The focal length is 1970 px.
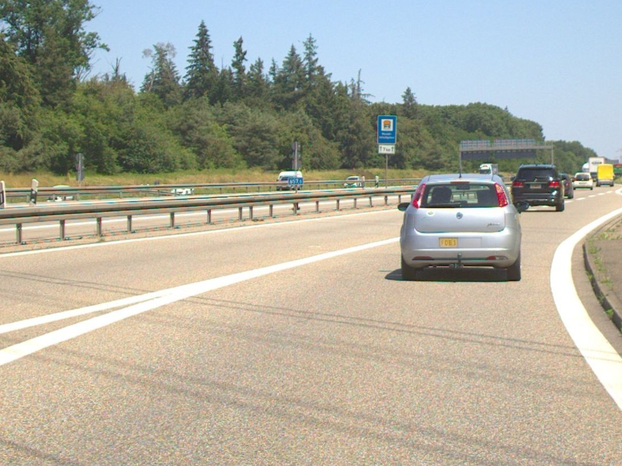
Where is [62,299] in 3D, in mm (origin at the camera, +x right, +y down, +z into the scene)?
(-2853, 763, 22667)

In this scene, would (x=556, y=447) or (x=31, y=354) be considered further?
(x=31, y=354)

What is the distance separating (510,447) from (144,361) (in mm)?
5310

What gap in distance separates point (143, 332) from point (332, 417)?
20.5ft

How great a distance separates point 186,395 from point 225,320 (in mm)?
6747

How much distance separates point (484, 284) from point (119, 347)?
9.89 meters

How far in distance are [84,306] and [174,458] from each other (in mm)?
11486

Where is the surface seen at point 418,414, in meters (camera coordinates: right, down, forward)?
(0.68, 1.14, 12.46)

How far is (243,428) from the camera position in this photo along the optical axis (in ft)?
38.2

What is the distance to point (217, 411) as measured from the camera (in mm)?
12502

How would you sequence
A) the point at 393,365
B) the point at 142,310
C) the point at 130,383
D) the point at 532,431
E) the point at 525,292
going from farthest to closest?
the point at 525,292 → the point at 142,310 → the point at 393,365 → the point at 130,383 → the point at 532,431

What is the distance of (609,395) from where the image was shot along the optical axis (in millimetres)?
13689

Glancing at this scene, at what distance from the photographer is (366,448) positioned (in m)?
10.9

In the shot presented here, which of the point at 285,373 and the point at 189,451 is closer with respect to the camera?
the point at 189,451

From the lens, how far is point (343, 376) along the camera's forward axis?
14.6m

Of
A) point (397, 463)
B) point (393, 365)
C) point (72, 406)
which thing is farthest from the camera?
point (393, 365)

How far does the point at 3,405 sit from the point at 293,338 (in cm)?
558

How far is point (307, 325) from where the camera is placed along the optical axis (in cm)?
1942

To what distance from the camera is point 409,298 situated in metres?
23.5

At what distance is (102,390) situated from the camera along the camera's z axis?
13.6 metres

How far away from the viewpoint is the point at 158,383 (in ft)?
46.4

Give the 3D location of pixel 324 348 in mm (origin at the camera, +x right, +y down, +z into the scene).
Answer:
(119, 984, 16920)

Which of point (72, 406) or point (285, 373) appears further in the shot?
point (285, 373)
